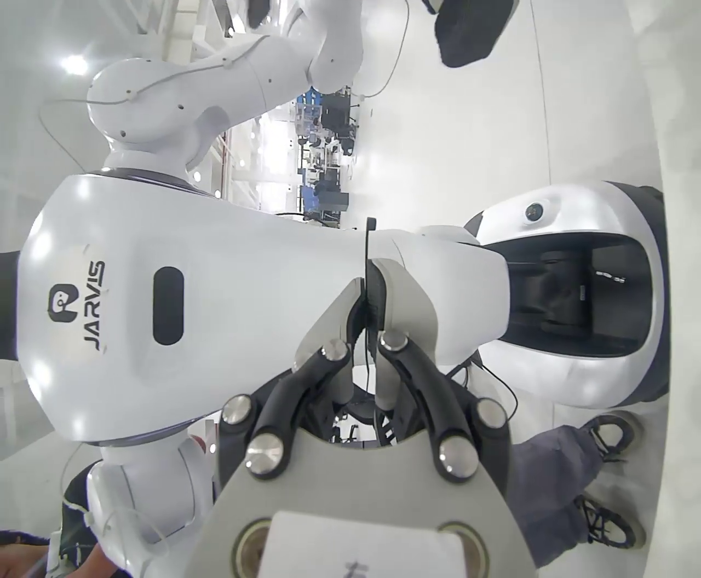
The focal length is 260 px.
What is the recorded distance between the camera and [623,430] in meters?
0.689

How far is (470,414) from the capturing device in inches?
2.73

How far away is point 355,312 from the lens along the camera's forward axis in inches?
4.08

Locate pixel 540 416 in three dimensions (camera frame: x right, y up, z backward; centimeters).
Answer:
(73.4, -58.2, -106.5)

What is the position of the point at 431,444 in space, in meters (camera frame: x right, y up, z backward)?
(0.016, -0.039, -0.061)

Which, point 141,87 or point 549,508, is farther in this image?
point 549,508

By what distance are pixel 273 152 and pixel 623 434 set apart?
4.947 metres

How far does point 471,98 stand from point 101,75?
1813mm

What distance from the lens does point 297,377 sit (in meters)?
0.075

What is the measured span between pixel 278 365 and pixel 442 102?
2.162 m

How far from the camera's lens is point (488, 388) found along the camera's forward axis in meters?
1.470

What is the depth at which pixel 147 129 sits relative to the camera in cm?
28.0

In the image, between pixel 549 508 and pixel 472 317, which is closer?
pixel 472 317

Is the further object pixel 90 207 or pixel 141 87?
pixel 141 87

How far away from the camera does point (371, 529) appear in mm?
48

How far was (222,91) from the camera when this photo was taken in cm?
31.9

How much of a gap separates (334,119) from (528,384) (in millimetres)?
4644

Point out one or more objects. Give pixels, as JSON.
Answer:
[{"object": "thin black zip tie", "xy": [367, 247]}]
